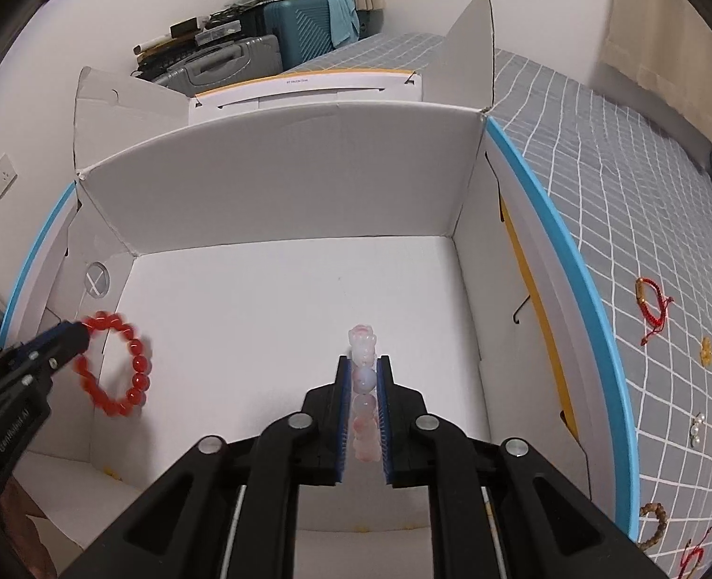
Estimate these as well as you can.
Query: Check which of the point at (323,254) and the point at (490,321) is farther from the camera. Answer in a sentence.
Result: For the point at (323,254) versus the point at (490,321), the deeper object is the point at (323,254).
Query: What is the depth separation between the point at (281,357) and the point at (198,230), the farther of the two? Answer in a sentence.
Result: Subtracting the depth of the point at (281,357) from that of the point at (198,230) gives 3.8cm.
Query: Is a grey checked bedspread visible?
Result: yes
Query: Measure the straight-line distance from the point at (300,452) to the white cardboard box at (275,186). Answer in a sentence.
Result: The distance from the point at (300,452) to the white cardboard box at (275,186) is 18.2cm.
